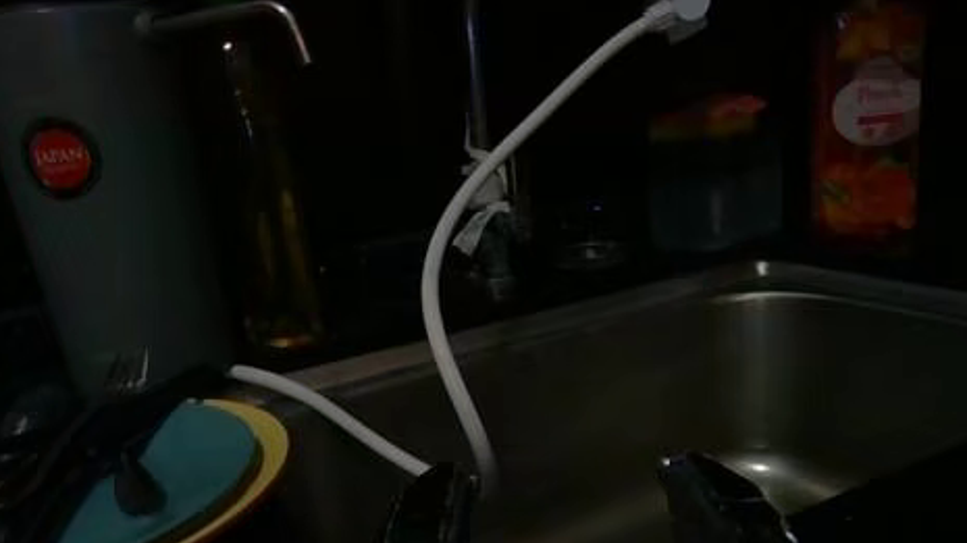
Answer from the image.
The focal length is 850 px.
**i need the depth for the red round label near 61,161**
497 millimeters

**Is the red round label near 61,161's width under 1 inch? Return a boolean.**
false

